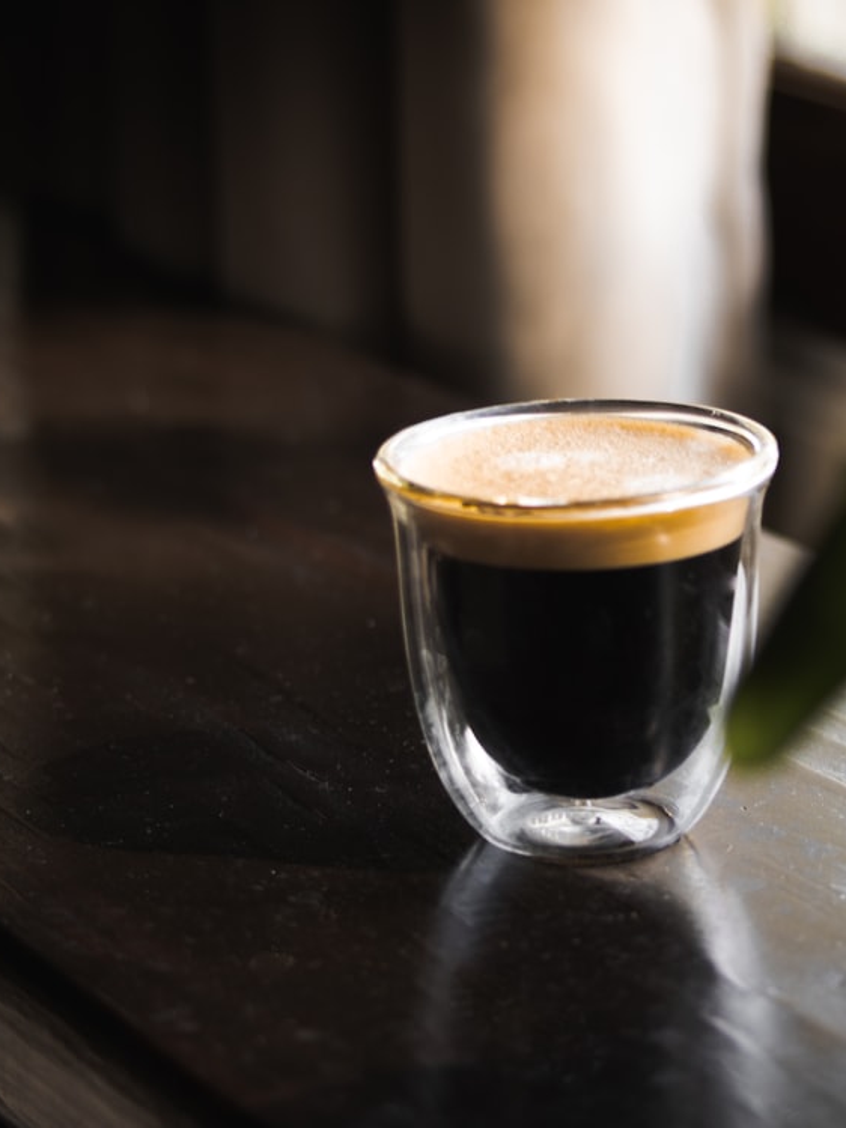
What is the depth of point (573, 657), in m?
0.652
